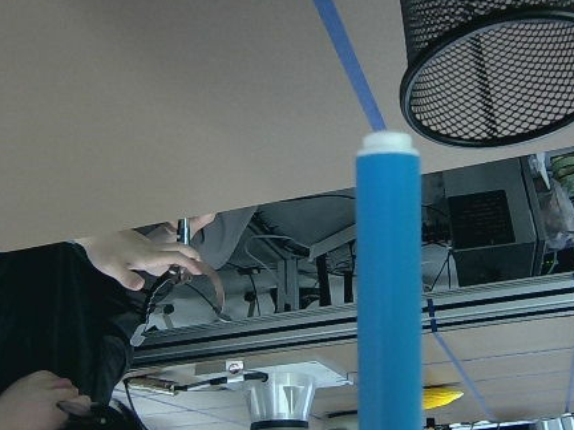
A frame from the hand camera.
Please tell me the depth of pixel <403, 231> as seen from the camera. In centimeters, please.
12.1
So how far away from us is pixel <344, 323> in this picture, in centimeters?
117.1
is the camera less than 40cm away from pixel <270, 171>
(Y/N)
N
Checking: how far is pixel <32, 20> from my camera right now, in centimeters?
34.9
